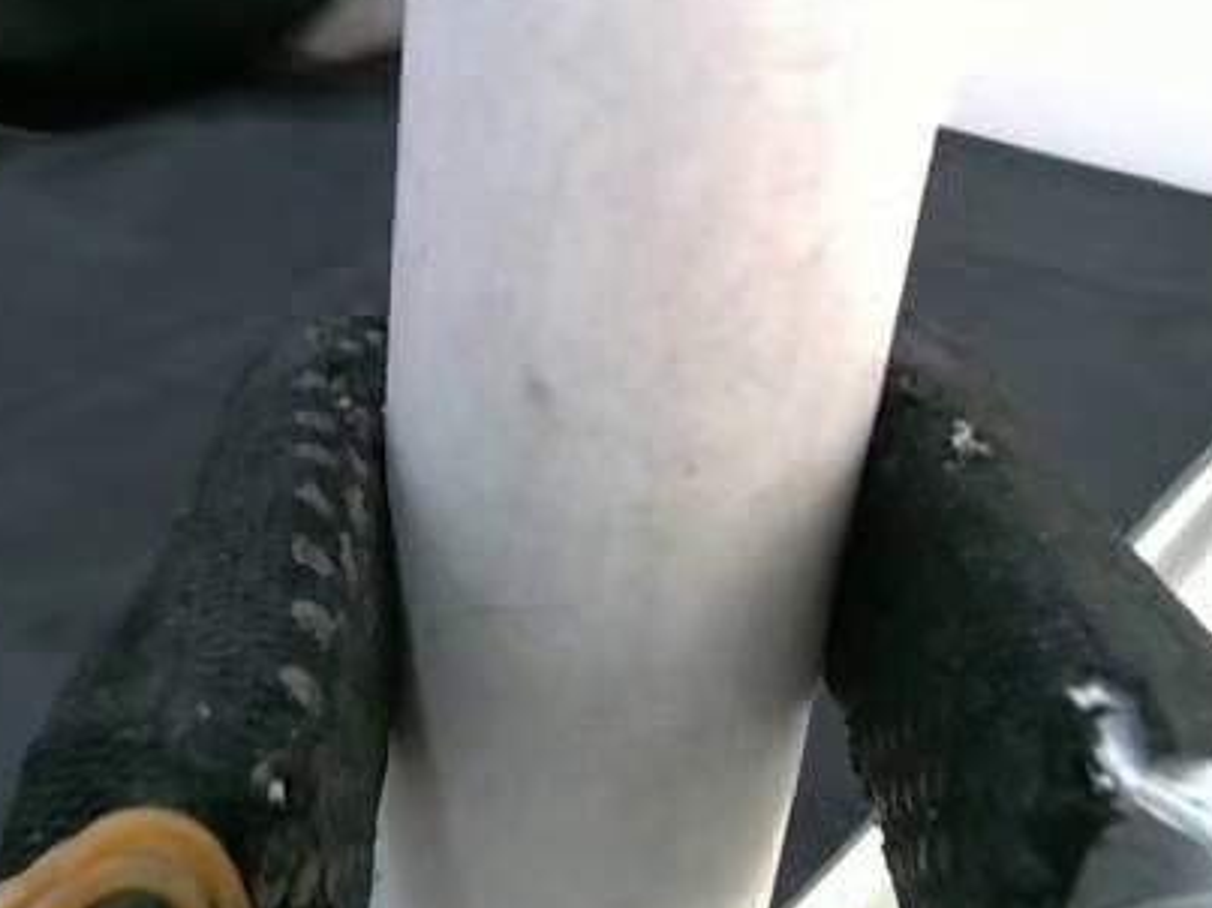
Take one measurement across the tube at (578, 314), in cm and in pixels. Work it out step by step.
Physical span ≈ 2.9 cm
Endpoints: (395, 305), (887, 330)
Apparent span = sqrt((887 - 395)^2 + (330 - 305)^2) = 493 px
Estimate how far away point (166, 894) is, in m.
0.053
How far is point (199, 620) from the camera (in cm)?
6.1
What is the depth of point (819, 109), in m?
0.062
